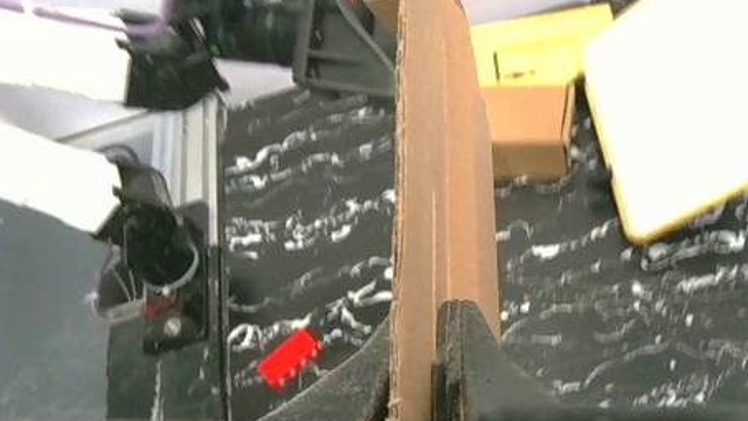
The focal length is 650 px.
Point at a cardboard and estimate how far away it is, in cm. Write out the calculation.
Position in the image: (530, 119)
Edges: (529, 86), (532, 177)
Size in pixels = sqrt((532 - 529)**2 + (177 - 86)**2) = 91 px
Actual size ~ 10.4 cm
Depth = focal length * actual size / size in pixels = 650 * 10.4 / 91 = 74.3 cm
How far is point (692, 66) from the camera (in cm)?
66.0
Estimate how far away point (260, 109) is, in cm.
88.1
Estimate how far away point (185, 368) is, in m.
0.665
